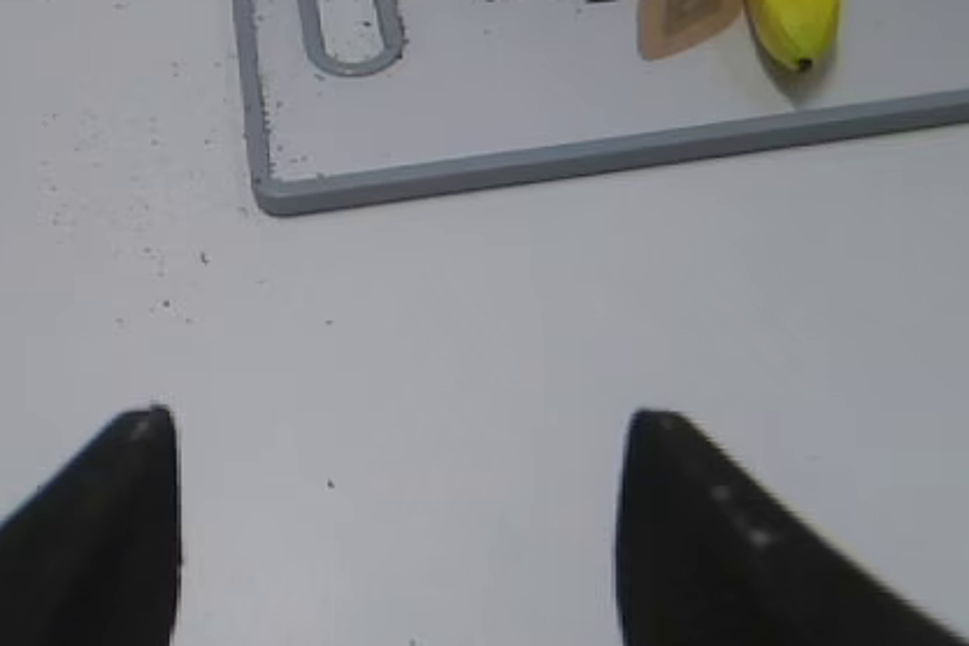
- How far must the arm move sideways so the gripper is aligned with the cutting board at pixel x=300, y=168? I need it in centimetres.
- 3.3 centimeters left
- Along the gripper's pointing direction, would the cutting board at pixel x=300, y=168 lie beyond a 80 centimeters advance?
- no
